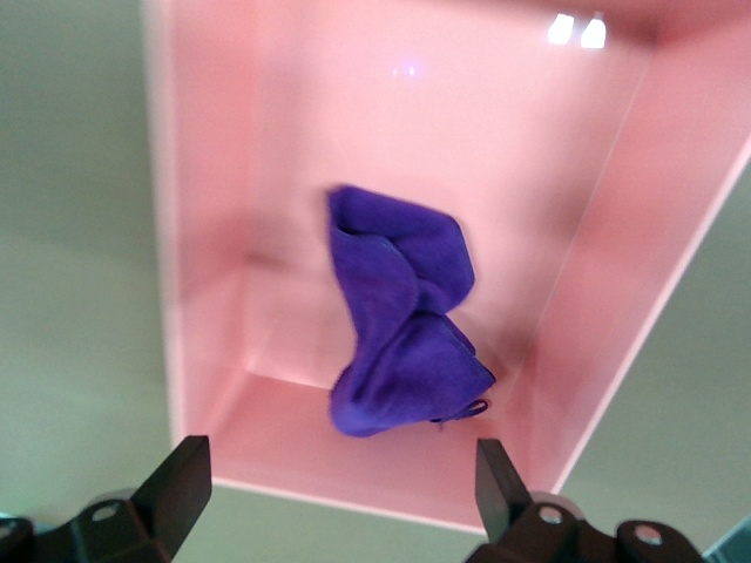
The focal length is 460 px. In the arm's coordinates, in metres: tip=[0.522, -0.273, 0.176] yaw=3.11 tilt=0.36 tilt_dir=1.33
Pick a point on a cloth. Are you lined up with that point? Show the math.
Cloth: pixel (405, 340)
Going straight down, the gripper lands at: (376, 272)
Offset right in the picture ~ 0.019 m
Offset up in the picture ~ -0.045 m
Picture right, in the arm's axes = (cos(yaw), sin(yaw)) = (cos(3.11), sin(3.11)) = (-1.000, 0.032)
Picture up, in the arm's axes = (-sin(yaw), cos(yaw)) = (-0.032, -1.000)
Move = offset right * picture right + offset up * picture up = 0.019 * (-1.000, 0.032) + (-0.045) * (-0.032, -1.000) = (-0.018, 0.046) m
Goal = tip + move = (0.522, -0.273) + (-0.018, 0.046) = (0.504, -0.227) m
Length of the move = sqrt((-0.018)**2 + 0.046**2) = 0.049 m
Lined up (within 0.02 m)? 0.049 >= 0.02, so no
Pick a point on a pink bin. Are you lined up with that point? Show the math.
Pink bin: pixel (587, 235)
Going straight down, the gripper lands at: (376, 272)
Offset right in the picture ~ 0.135 m
Offset up in the picture ~ 0.021 m
Picture right, in the arm's axes = (cos(yaw), sin(yaw)) = (cos(3.11), sin(3.11)) = (-1.000, 0.032)
Picture up, in the arm's axes = (-sin(yaw), cos(yaw)) = (-0.032, -1.000)
Move = offset right * picture right + offset up * picture up = 0.135 * (-1.000, 0.032) + 0.021 * (-0.032, -1.000) = (-0.136, -0.017) m
Goal = tip + move = (0.522, -0.273) + (-0.136, -0.017) = (0.386, -0.290) m
Length of the move = sqrt((-0.136)**2 + (-0.017)**2) = 0.137 m
Lined up (within 0.02 m)? 0.137 >= 0.02, so no
